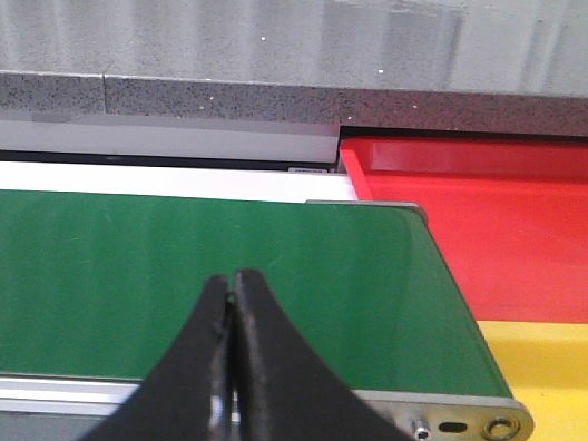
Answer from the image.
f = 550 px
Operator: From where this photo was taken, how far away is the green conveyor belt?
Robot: 0.284 m
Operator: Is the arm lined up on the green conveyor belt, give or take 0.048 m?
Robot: no
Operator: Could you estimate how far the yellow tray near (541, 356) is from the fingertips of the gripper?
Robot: 0.276 m
